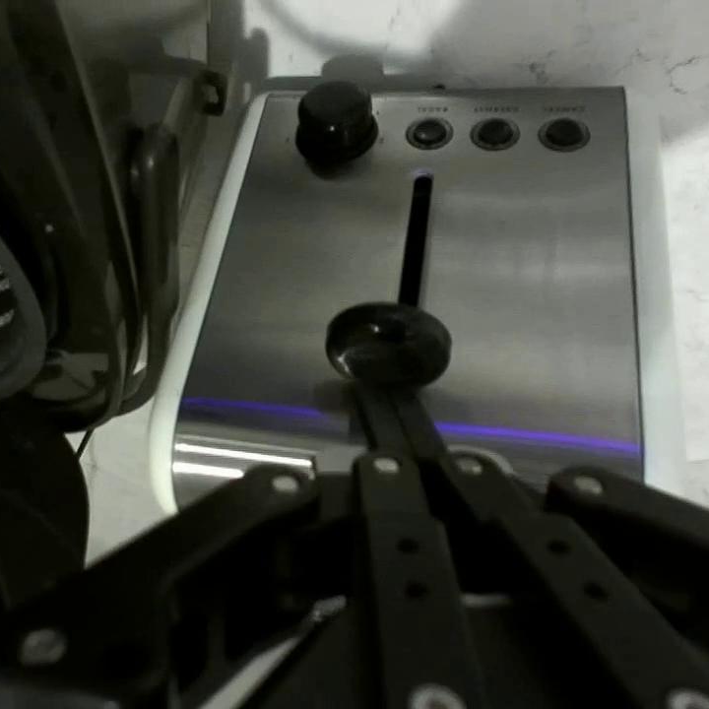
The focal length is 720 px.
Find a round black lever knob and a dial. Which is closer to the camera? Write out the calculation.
Round black lever knob: at (388, 346), depth ≈ 18.6 cm
Dial: at (335, 120), depth ≈ 25.4 cm
Comparison: 18.6 < 25.4
Closer: round black lever knob
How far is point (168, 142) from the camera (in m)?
0.191
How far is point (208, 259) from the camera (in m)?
0.252
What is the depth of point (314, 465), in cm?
21.3
